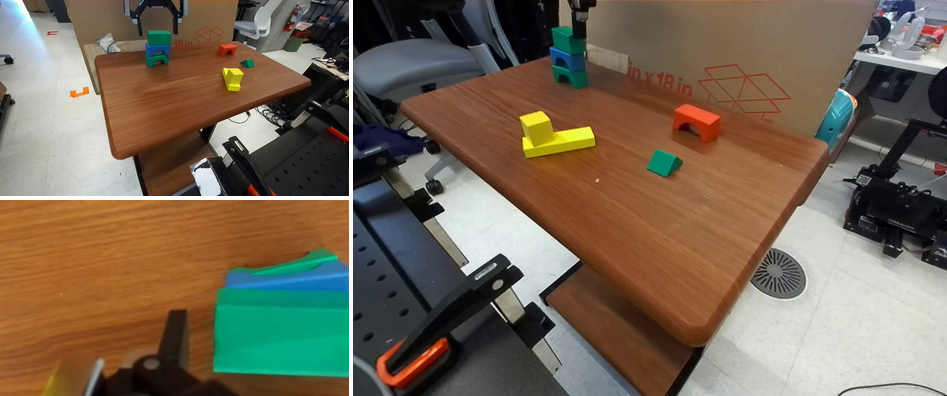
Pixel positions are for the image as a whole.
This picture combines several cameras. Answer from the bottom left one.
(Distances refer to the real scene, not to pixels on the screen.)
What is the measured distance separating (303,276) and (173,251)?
0.09 m

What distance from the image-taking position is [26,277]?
0.845 feet

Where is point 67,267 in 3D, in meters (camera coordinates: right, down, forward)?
(-0.064, -0.019, 0.251)

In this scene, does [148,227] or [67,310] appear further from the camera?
[67,310]

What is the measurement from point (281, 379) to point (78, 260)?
0.15 metres

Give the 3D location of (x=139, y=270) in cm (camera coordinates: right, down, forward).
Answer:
(-2.1, -1.7, 24.4)

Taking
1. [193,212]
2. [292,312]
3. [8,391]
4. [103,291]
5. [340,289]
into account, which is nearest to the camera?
[292,312]

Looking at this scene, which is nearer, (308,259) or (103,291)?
(308,259)

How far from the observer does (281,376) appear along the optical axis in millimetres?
247

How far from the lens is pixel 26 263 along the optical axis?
0.26 m

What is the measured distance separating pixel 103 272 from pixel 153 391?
0.15 metres

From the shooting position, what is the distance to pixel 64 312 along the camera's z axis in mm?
259

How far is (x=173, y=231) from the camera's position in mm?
235

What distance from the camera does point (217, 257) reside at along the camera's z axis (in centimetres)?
23.4

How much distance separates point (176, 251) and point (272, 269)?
6.3cm

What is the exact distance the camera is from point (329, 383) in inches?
9.57

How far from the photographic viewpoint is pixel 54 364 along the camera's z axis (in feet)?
0.89

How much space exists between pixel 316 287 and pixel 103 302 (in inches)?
5.29

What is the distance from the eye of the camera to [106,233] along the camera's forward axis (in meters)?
0.24

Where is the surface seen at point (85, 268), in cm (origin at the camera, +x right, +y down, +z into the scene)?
(-5.3, -1.8, 25.0)

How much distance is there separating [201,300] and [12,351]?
128 millimetres

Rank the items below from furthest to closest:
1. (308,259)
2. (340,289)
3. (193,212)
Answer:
(193,212) > (308,259) > (340,289)

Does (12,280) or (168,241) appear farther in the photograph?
(12,280)
